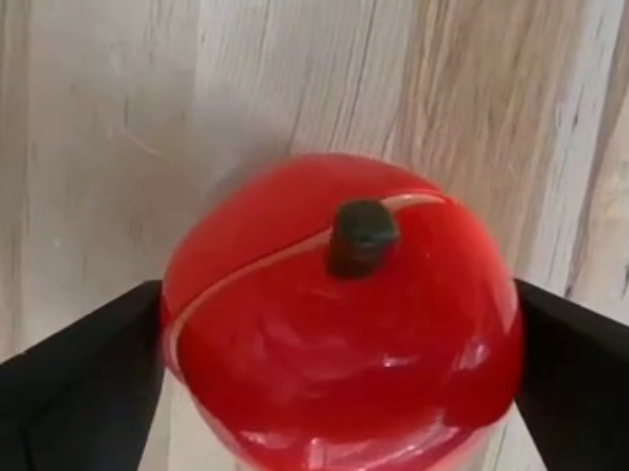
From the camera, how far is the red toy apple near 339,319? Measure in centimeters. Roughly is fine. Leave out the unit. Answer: 8
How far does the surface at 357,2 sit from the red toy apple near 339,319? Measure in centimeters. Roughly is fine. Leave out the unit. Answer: 7
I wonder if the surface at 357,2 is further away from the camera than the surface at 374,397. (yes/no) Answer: yes
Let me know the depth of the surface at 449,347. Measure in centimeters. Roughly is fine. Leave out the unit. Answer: 8
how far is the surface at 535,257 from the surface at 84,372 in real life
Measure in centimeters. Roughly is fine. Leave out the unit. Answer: 10
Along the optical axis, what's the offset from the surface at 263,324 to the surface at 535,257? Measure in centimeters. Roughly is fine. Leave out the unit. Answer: 5
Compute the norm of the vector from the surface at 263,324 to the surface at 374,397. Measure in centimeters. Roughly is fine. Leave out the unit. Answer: 2
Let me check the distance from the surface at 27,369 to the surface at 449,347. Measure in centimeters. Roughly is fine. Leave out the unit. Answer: 6
